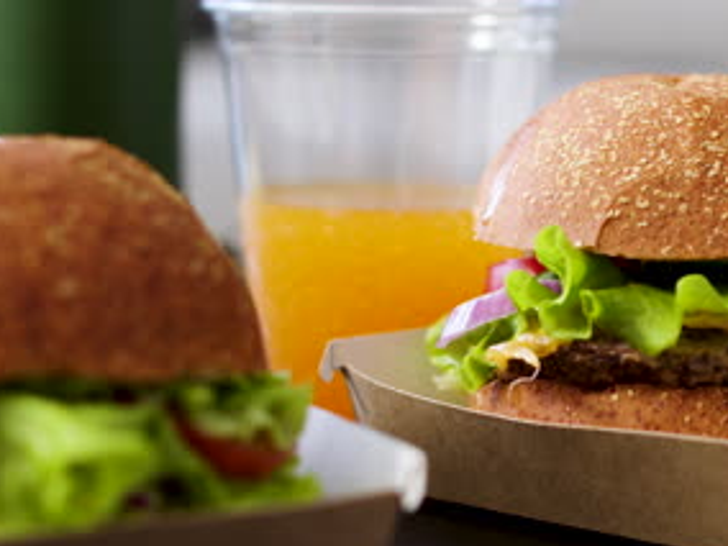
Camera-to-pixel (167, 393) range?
It's roughly 44.5 centimeters from the lens.

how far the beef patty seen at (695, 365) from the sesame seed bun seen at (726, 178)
I get 4.2 centimeters.

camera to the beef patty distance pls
The beef patty sits about 56.6 centimeters away.

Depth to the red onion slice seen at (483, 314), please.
Somewhere near 60.2 centimeters.

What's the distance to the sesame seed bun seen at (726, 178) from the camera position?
Estimated at 56.2 centimeters.

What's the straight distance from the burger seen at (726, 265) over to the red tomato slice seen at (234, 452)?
It's about 16.8 centimeters.

